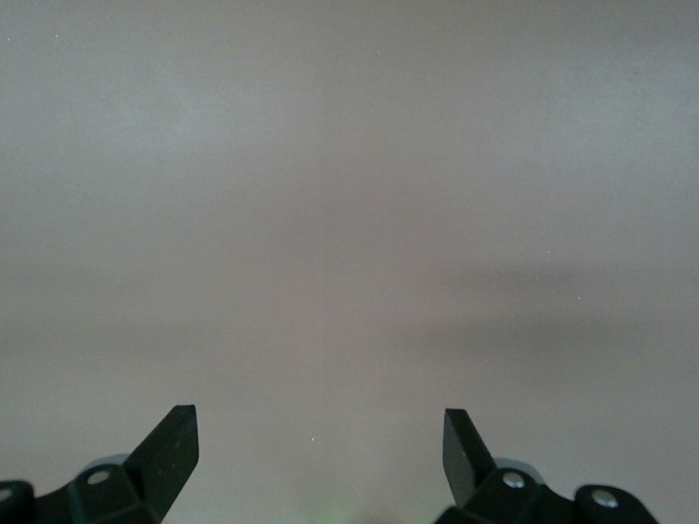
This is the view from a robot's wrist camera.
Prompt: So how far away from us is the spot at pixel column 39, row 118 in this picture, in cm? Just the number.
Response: 53.0

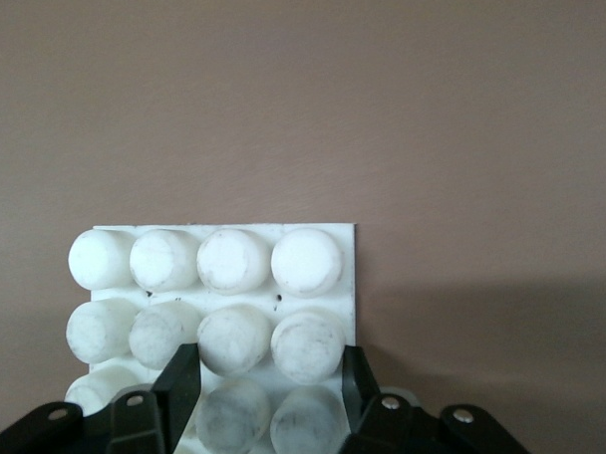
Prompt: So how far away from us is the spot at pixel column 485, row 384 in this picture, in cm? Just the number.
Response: 14.9

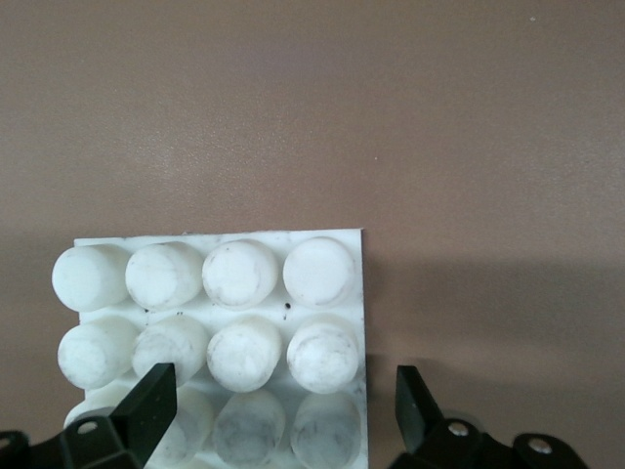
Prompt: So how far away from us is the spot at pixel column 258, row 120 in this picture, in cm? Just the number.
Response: 16.0

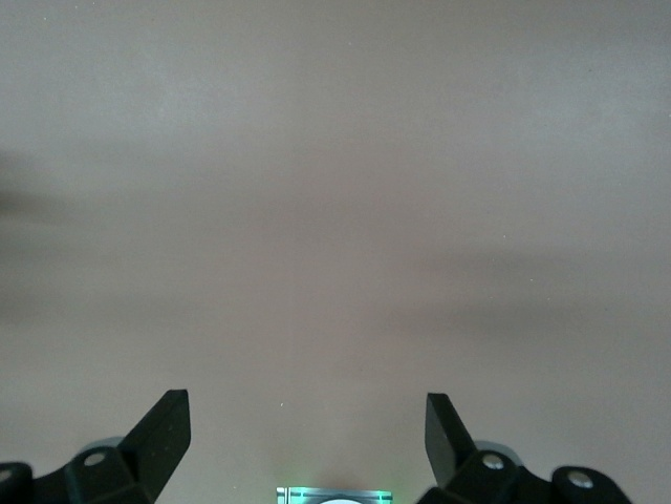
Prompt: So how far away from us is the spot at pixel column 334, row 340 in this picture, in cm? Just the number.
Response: 61.6

